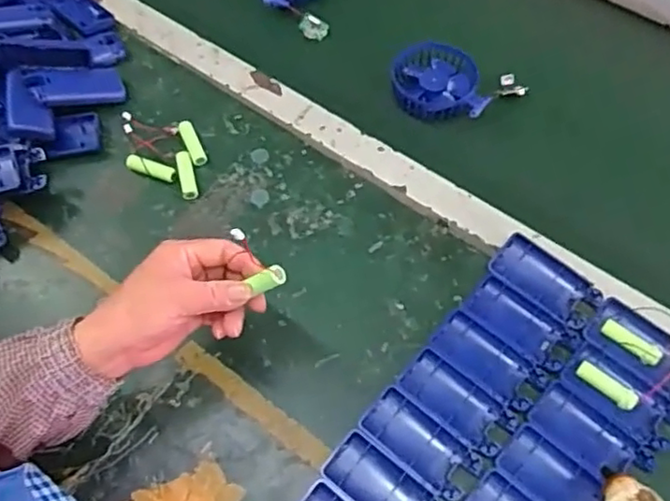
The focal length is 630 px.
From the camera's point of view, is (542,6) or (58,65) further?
(542,6)

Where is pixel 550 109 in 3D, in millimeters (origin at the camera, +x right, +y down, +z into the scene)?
(235, -153, 688)

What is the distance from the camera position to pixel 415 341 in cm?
54.6

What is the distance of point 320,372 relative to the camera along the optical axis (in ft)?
1.769

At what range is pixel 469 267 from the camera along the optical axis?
0.578 metres

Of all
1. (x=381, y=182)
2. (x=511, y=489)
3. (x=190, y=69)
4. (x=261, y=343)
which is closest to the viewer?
(x=511, y=489)

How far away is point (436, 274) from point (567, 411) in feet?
0.522

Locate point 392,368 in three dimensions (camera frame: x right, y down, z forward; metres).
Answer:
(0.049, 0.100, 0.535)

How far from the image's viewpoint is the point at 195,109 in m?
0.669

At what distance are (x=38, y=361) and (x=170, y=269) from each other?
10.5cm

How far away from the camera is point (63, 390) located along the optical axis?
16.92 inches

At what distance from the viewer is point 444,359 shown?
53.0cm

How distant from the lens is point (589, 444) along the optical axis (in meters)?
0.496

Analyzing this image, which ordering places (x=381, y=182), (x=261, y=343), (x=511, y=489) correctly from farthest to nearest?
(x=381, y=182)
(x=261, y=343)
(x=511, y=489)

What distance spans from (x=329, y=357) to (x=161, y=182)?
9.65 inches

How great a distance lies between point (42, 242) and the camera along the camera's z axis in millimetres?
600

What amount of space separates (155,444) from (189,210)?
0.221 meters

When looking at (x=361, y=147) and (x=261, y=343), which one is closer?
(x=261, y=343)

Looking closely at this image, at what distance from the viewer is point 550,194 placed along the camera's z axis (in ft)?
2.171

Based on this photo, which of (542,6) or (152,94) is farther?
(542,6)

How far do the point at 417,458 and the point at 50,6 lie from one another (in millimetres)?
630

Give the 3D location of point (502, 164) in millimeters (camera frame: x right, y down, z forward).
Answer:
(181, -92, 682)

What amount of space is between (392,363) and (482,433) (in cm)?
9.1
